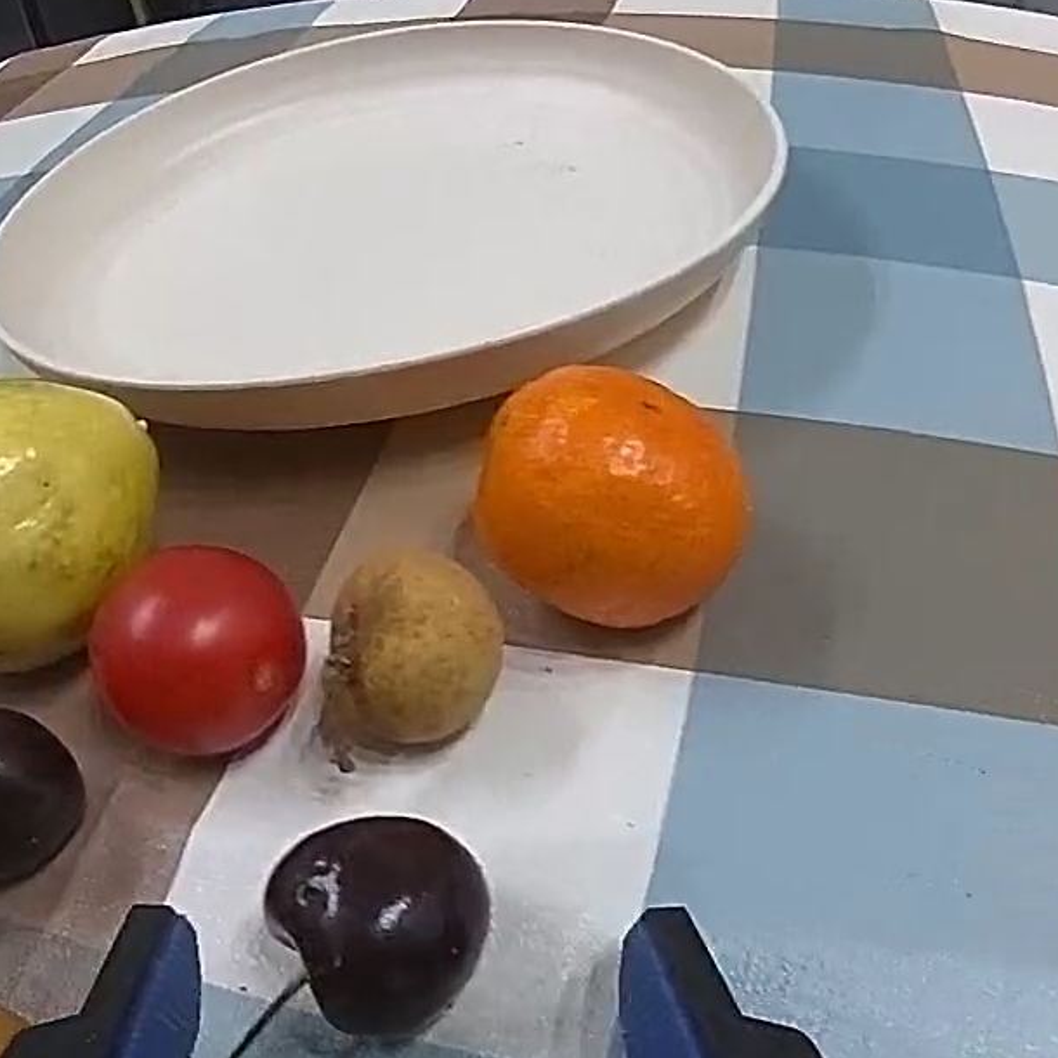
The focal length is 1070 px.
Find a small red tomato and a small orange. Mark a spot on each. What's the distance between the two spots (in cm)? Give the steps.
Small red tomato: at (195, 646), depth ≈ 14.6 cm
Small orange: at (609, 505), depth ≈ 14.2 cm
Offset in the image plane ≈ 6.0 cm
Depth offset = 14.6 − 14.2 = 0.4 cm
Straight-line distance = √(offset in the image plane² + depth offset²) = √(6.0² + 0.4²) = 6.0 cm
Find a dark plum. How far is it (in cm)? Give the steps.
Position in the image: (377, 904)
Edge pixels: (334, 825), (443, 1012)
Apparent size = √((443 − 334)² + (1012 − 825)²) = 216 px
Physical size ≈ 2.6 cm
Depth = focal length × physical size ÷ apparent size = 1070 × 2.6 ÷ 216 = 12.9 cm
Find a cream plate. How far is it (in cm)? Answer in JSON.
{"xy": [406, 215], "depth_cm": 25.6}
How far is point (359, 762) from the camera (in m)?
0.158
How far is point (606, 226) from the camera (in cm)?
23.7
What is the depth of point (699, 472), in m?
0.143
